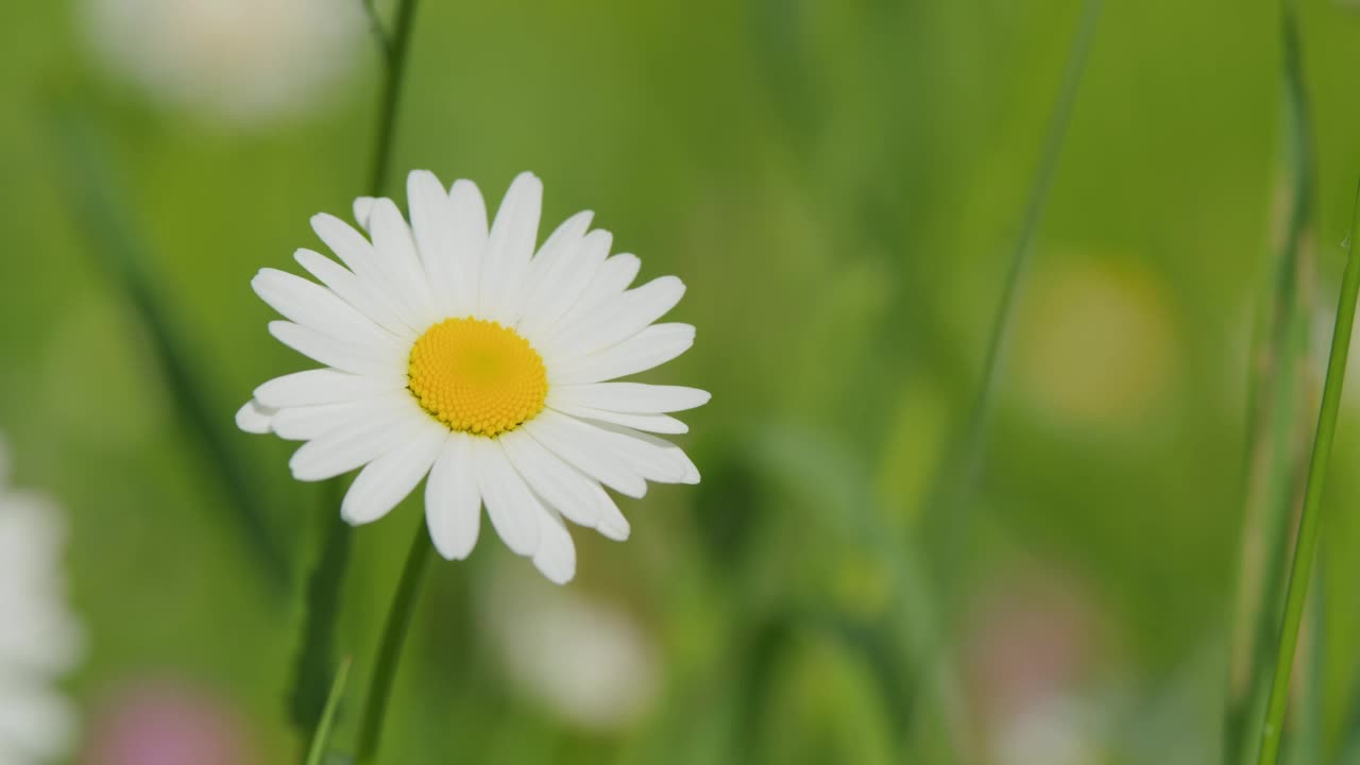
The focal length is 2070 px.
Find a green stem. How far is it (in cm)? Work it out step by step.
Pixel: (393, 647)
Opposite edges: (360, 764), (423, 522)
Apparent size = sqrt((423 - 360)^2 + (764 - 522)^2) = 250 px
Actual size: about 2.2 cm
Depth = focal length * actual size / apparent size = 2070 * 2.2 / 250 = 18.2 cm
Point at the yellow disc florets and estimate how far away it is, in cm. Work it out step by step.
Pixel: (477, 376)
Opposite edges: (411, 354), (545, 397)
Apparent size = sqrt((545 - 411)^2 + (397 - 354)^2) = 141 px
Actual size: about 1.3 cm
Depth = focal length * actual size / apparent size = 2070 * 1.3 / 141 = 19.1 cm
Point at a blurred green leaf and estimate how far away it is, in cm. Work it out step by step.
Pixel: (160, 328)
Opposite edges: (58, 107), (283, 590)
Apparent size = sqrt((283 - 58)^2 + (590 - 107)^2) = 533 px
Actual size: about 6.8 cm
Depth = focal length * actual size / apparent size = 2070 * 6.8 / 533 = 26.4 cm
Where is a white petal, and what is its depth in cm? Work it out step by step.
Pixel: (629, 395)
Opposite edges: (551, 395), (710, 395)
Apparent size = 710 - 551 = 159 px
Actual size: about 1.4 cm
Depth = focal length * actual size / apparent size = 2070 * 1.4 / 159 = 18.2 cm
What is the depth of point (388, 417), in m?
0.182
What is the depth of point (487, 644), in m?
0.356
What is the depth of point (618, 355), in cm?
19.3
